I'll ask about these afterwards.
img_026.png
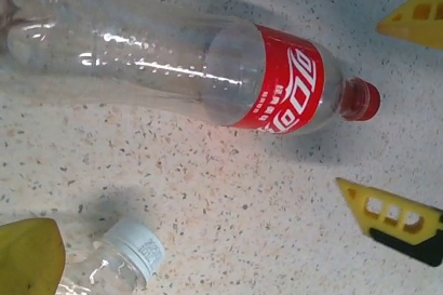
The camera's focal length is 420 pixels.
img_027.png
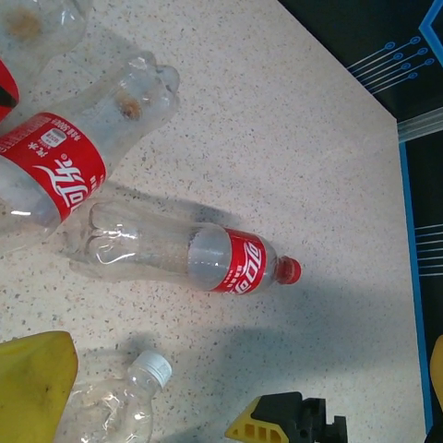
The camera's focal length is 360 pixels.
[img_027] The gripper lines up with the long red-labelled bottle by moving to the left.
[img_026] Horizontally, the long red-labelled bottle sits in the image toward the left.
